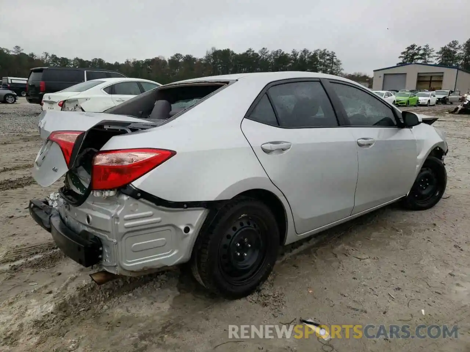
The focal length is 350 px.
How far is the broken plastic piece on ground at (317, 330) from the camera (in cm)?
230.9
